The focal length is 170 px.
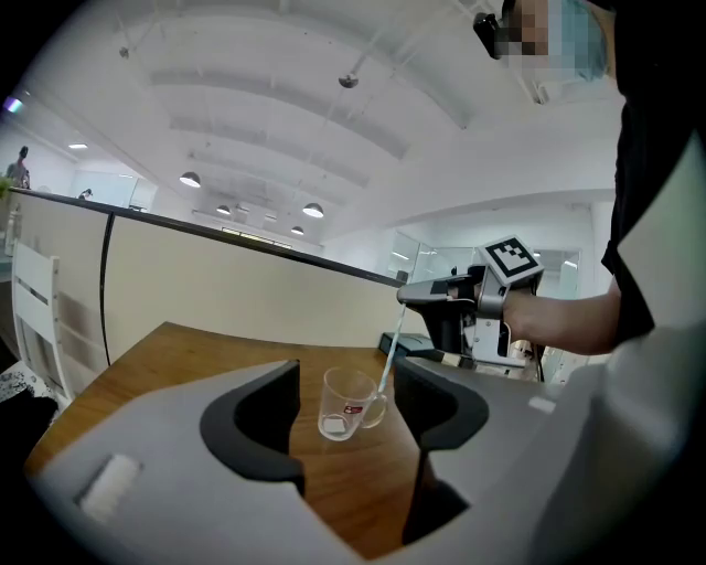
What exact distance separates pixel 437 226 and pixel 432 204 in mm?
1759

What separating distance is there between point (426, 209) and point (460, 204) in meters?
0.643

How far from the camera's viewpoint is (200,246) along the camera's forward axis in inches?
13.92

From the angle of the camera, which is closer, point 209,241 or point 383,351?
point 209,241

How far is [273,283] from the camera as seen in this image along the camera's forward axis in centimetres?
45.5

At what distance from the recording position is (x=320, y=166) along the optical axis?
11.565ft

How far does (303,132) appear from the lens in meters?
2.644

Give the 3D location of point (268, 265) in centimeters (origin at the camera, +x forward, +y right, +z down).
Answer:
(44.5, -23.4, -4.2)

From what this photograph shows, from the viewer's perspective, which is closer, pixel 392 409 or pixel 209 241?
pixel 392 409

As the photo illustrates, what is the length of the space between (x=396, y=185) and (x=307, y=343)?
3655 mm

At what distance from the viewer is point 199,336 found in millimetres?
341

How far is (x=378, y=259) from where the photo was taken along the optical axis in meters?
3.915

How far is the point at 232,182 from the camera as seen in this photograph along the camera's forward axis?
3.926 m

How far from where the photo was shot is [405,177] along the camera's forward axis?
2967mm

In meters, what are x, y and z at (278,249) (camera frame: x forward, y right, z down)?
(0.457, -0.210, -0.088)

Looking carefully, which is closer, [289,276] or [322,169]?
[289,276]

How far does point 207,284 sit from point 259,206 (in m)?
5.896

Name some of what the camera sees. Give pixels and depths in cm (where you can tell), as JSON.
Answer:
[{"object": "cup", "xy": [351, 403], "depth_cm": 18.8}, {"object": "straw", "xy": [394, 342]}]
